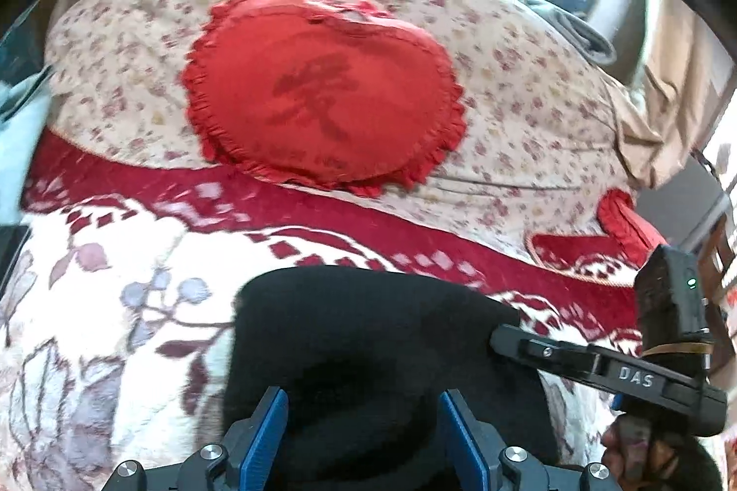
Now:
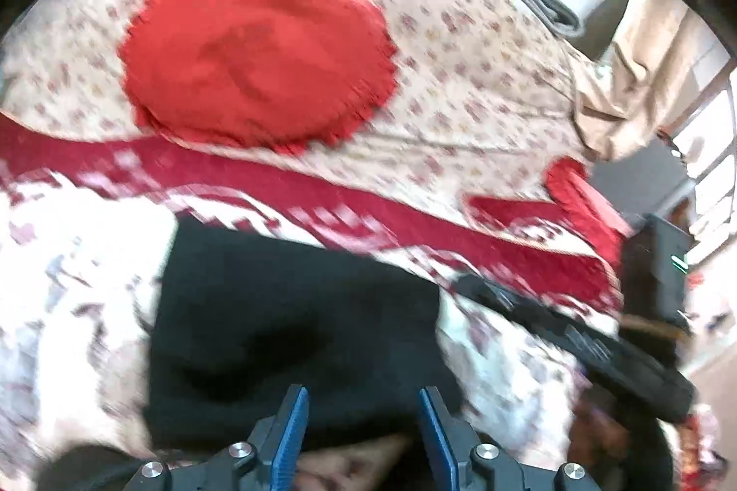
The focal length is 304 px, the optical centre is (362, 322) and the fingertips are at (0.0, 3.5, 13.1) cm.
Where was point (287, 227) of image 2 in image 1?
[388, 268]
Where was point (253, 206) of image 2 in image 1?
[354, 246]
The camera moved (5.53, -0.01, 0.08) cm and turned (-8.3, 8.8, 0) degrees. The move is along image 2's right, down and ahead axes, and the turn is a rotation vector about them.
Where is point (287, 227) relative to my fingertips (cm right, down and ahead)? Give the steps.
Same point in image 1: (388, 268)
Lens distortion: too large to triangulate
Depth by eye ≈ 27.9 cm
Right of the camera ≈ -7.3 cm
Down from the camera ≈ -9.3 cm
From the fingertips = (right, down, depth) − fingertips = (-7.3, -9.3, 27.9) − (0.0, 3.5, 13.1) = (-7.3, -12.8, 14.8) cm
Between the fingers? no
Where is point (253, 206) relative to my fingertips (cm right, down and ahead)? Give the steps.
Same point in image 1: (354, 246)
Lens distortion: too large to triangulate
Depth by eye ≈ 27.1 cm
Right of the camera ≈ -10.8 cm
Down from the camera ≈ -11.5 cm
From the fingertips = (right, down, depth) − fingertips = (-10.8, -11.5, 27.1) − (0.0, 3.5, 13.1) = (-10.8, -15.0, 14.0) cm
Between the fingers? no
